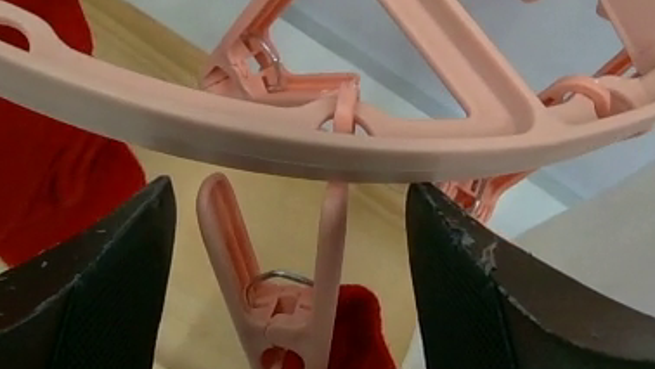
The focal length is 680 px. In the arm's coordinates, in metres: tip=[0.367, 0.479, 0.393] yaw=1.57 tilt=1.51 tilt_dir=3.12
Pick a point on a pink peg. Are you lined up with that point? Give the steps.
Pink peg: pixel (271, 307)
Going straight down, the gripper lands at: (287, 187)
Offset right in the image ≈ 0.000 m
Offset up in the image ≈ -0.023 m
Image right, in the arm's axes = (cos(yaw), sin(yaw)) = (cos(1.57), sin(1.57)) = (0.001, 1.000)
Image up, in the arm's axes = (-sin(yaw), cos(yaw)) = (-1.000, 0.001)
Move = offset right × image right + offset up × image up = 0.000 × (0.001, 1.000) + (-0.023) × (-1.000, 0.001) = (0.023, 0.000) m
New position = tip + move = (0.367, 0.479) + (0.023, 0.000) = (0.390, 0.479) m
Length of the move = √(0.023² + 0.000²) = 0.023 m
Lined up (within 0.02 m)? 0.023 ≥ 0.02, so no
